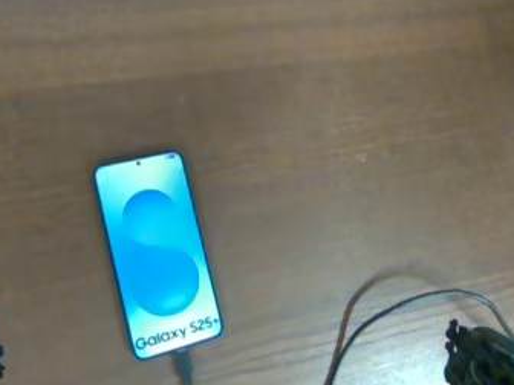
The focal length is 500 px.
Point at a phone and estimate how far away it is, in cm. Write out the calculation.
Location: (169, 301)
Opposite edges: (134, 159), (180, 347)
Size in the image = √((180 − 134)² + (347 − 159)²) = 194 px
True size ≈ 15.7 cm
Distance = focal length × true size ÷ size in the image = 500 × 15.7 ÷ 194 = 40.5 cm
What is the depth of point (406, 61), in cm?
51.9
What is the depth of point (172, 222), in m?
0.411
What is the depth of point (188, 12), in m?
0.455
